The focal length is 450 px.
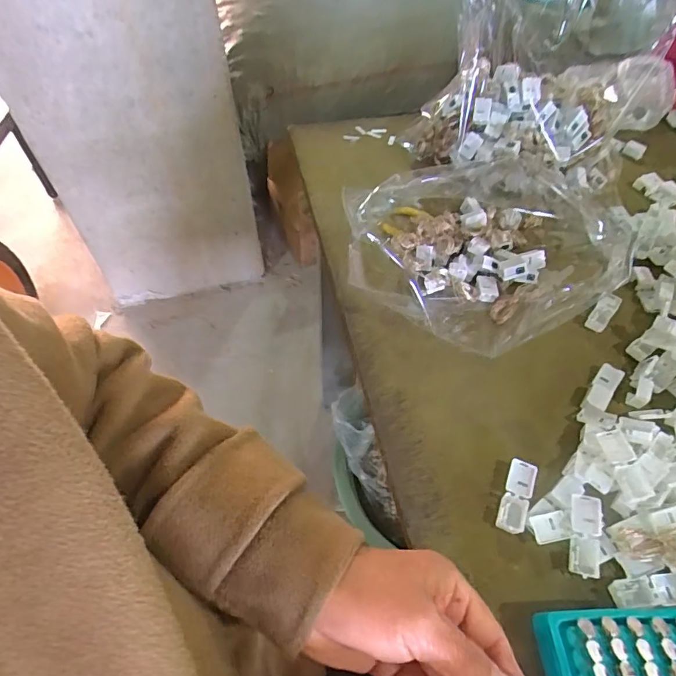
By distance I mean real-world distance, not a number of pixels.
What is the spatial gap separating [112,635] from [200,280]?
123.4cm

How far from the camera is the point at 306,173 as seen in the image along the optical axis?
1.980 ft

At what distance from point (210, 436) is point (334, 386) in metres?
0.79

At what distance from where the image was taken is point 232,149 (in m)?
1.03

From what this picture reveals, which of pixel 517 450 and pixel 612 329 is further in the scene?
pixel 612 329

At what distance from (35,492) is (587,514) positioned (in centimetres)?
34.7

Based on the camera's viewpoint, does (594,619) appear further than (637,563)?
No

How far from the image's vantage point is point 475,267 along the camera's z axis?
474mm

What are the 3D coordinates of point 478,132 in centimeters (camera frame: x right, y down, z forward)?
(16.5, -24.1, 53.2)

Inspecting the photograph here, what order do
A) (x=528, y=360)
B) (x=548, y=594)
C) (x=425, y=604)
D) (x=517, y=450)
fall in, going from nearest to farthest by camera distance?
(x=425, y=604) → (x=548, y=594) → (x=517, y=450) → (x=528, y=360)

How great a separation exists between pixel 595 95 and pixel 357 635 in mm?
577

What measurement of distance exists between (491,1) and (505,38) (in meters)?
0.04

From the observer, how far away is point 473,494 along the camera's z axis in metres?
0.36

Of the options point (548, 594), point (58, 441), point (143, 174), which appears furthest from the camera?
point (143, 174)

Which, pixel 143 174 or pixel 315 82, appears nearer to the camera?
pixel 143 174

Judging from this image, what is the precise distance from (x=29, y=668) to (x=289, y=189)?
4.462ft

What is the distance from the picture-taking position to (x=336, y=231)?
54.1 centimetres

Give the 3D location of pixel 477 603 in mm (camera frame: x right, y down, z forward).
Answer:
(77, 146, 249)

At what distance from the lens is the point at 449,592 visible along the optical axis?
0.25 m

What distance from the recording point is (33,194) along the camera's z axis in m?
1.51

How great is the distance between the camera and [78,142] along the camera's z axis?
0.92 metres

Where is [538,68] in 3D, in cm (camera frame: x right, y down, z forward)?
(22.4, -30.2, 50.8)

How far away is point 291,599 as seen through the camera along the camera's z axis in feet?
0.75
